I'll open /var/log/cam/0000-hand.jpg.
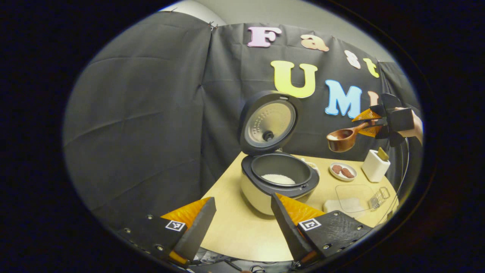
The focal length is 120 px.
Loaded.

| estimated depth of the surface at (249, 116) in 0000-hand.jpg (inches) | 15 |
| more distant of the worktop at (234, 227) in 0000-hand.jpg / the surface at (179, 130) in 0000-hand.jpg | surface at (179, 130) in 0000-hand.jpg |
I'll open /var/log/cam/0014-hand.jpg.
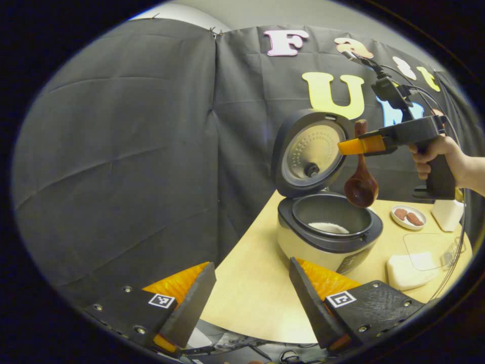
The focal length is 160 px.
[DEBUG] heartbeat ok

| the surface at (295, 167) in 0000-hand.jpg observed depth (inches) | 18 |
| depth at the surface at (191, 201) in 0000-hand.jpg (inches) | 34 |
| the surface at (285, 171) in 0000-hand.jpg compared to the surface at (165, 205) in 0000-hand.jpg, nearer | surface at (285, 171) in 0000-hand.jpg |
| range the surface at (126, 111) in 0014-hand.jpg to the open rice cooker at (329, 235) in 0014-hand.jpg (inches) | 32 |
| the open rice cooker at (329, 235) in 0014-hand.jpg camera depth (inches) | 11 |
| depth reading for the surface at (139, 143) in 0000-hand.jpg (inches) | 19 |
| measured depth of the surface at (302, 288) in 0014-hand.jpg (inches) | 3 |
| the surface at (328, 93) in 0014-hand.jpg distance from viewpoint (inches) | 26 |
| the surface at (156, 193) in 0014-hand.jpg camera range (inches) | 25 |
